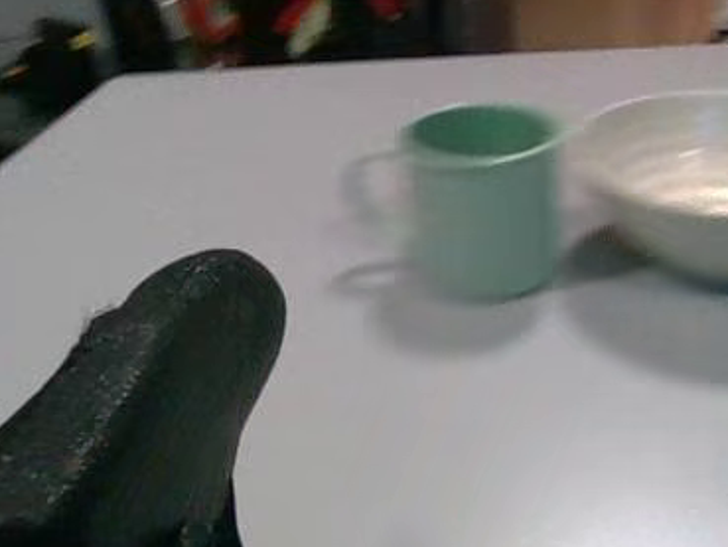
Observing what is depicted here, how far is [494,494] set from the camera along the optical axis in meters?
0.287

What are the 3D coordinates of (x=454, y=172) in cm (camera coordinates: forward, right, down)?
(35.0, 4.0, -4.4)

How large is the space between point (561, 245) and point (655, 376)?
0.109m

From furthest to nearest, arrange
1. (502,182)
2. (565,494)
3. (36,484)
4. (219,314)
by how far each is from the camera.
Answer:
(502,182) > (565,494) > (219,314) > (36,484)

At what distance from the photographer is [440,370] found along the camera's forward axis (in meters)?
0.353

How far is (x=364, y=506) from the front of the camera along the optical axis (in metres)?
0.293

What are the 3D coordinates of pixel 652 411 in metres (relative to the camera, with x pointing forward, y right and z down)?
(0.311, 0.114, 0.055)

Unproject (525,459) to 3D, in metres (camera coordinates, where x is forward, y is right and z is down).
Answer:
(0.300, 0.061, 0.069)

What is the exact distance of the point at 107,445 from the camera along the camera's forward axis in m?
0.065

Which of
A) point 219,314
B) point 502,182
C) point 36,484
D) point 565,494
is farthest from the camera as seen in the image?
point 502,182

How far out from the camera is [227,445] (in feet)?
0.291

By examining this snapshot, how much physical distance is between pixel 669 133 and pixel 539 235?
0.397ft

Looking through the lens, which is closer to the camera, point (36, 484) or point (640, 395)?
point (36, 484)

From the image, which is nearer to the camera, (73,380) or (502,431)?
(73,380)

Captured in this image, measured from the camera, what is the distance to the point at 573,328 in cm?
36.2

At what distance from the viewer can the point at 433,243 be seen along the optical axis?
1.241 feet

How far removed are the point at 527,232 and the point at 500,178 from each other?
0.111ft

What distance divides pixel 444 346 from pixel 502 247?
0.173 ft

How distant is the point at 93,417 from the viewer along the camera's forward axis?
67 mm

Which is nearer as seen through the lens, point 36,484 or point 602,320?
point 36,484

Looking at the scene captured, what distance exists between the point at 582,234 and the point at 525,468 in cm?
16.9

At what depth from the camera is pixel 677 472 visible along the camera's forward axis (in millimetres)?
282

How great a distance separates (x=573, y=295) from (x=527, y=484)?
0.121 m
